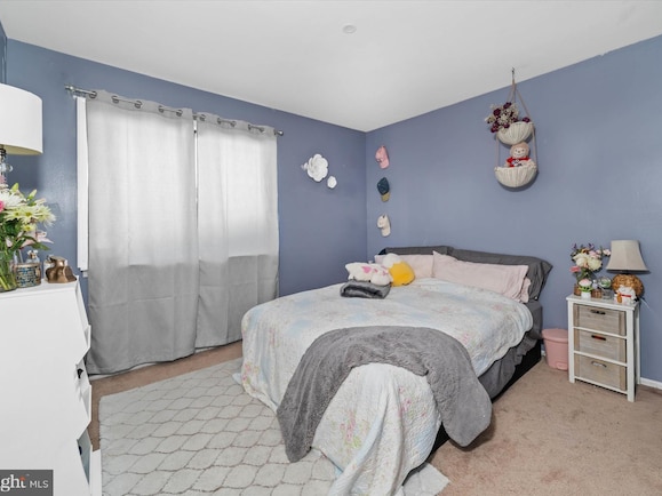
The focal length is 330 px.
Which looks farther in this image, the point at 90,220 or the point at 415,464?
the point at 90,220

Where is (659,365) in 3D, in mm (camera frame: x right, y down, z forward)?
(2409, 860, 2362)

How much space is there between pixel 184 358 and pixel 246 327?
3.47 feet

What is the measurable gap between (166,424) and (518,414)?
2210 millimetres

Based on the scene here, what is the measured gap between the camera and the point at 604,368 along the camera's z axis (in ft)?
7.51

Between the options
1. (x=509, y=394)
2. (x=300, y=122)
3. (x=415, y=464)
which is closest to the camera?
(x=415, y=464)

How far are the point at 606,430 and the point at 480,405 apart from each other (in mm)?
919

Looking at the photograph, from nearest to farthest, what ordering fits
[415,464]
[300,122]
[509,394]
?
[415,464] → [509,394] → [300,122]

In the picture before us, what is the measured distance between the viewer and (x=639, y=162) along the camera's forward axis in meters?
2.40

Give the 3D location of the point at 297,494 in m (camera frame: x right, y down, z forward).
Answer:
(-0.15, 1.11, 1.49)

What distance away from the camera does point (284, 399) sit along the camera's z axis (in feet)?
6.08

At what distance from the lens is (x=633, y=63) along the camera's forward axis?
2406 mm

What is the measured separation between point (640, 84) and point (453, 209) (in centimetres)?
174

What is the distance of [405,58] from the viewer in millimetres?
2602

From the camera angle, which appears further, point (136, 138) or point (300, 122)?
point (300, 122)

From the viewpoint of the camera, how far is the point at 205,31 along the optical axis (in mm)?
2251

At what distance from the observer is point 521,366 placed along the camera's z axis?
2.54 m

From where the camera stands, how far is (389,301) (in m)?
2.63

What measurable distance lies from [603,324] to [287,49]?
9.94 ft

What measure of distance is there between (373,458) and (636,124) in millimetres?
2961

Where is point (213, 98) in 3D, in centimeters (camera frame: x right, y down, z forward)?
(-115, -146, 326)

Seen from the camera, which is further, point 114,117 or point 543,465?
point 114,117

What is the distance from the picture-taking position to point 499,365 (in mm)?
2160
